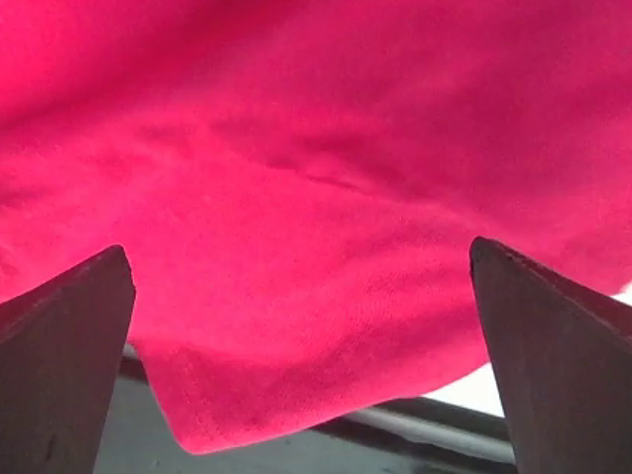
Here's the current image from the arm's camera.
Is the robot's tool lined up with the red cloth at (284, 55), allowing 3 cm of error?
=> Yes
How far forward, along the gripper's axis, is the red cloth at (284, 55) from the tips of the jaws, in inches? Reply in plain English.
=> For the fingertips to be even with the red cloth at (284, 55), the arm must advance 2.7 in.
